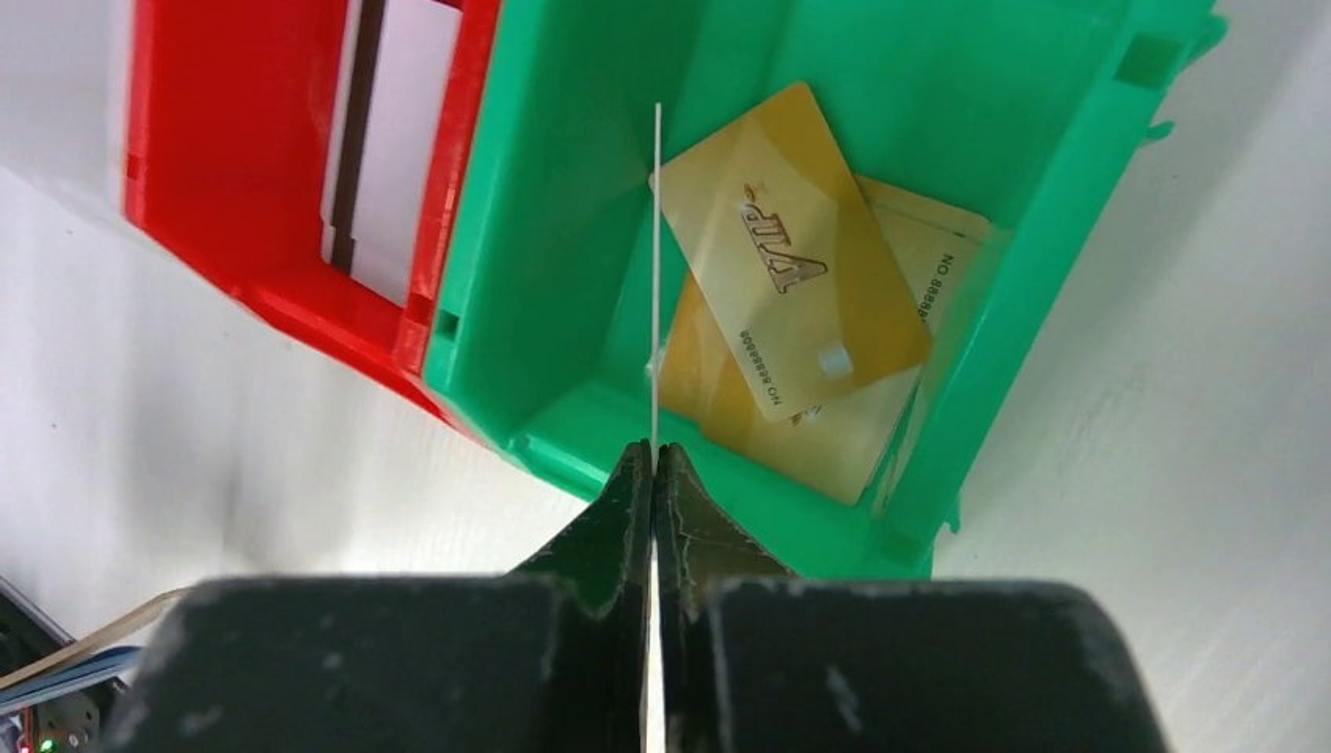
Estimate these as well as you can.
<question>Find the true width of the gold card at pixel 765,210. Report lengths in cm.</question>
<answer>Around 5.4 centimeters, I'd say.</answer>
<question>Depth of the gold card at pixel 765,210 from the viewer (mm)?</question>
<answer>198 millimeters from the camera.</answer>
